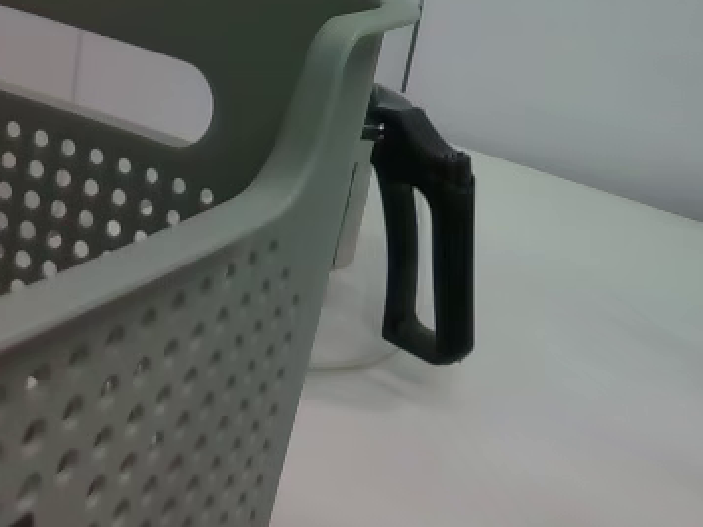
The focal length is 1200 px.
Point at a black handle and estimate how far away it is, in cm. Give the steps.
Location: (414, 159)
Endpoints: (419, 109), (435, 364)
Apparent span = sqrt((435 - 419)^2 + (364 - 109)^2) = 256 px
True span ≈ 11.1 cm
Depth = focal length * true span / apparent span = 1200 * 11.1 / 256 = 52.0 cm
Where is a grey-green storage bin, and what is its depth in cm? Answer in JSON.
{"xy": [119, 284], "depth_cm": 19.9}
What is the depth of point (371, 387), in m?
0.524
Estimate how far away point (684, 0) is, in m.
0.890
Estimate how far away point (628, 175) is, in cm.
92.3
